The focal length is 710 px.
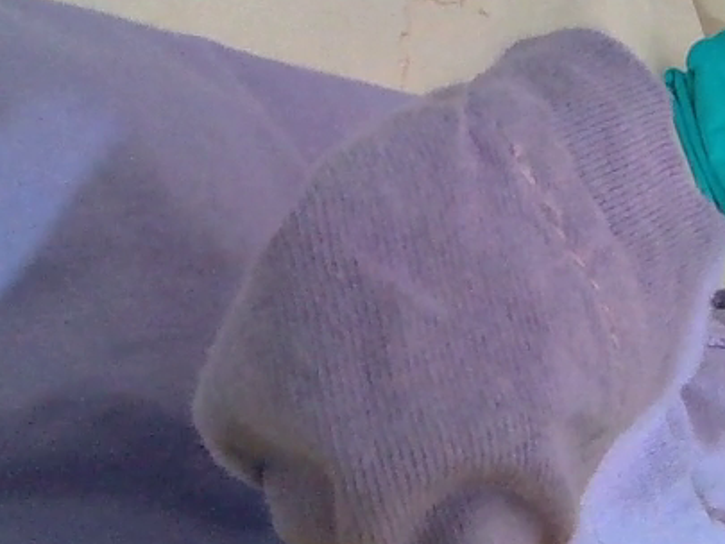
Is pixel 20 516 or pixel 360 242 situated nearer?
pixel 360 242

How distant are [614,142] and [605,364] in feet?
0.07

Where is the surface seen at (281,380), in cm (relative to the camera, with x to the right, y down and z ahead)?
(-0.6, 0.9, 5.7)

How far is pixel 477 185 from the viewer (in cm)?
6.0

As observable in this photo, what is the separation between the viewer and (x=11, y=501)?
0.13m

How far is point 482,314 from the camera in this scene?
5.8 centimetres

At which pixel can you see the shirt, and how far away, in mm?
[473, 339], 57 mm

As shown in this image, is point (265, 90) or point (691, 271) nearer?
point (691, 271)

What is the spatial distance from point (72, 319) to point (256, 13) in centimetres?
14.5

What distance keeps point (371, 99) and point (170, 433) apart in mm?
162

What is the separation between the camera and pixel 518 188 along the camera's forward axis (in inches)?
2.40

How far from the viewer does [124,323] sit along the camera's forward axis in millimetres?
153

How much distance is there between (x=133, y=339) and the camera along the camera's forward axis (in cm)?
15.3

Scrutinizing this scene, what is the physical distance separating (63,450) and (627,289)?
11.5 centimetres

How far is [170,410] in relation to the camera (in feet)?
0.49

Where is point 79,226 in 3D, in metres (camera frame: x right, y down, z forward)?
(-0.059, -0.009, 0.154)

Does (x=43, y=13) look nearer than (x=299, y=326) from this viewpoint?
No

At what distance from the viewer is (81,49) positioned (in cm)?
17.6
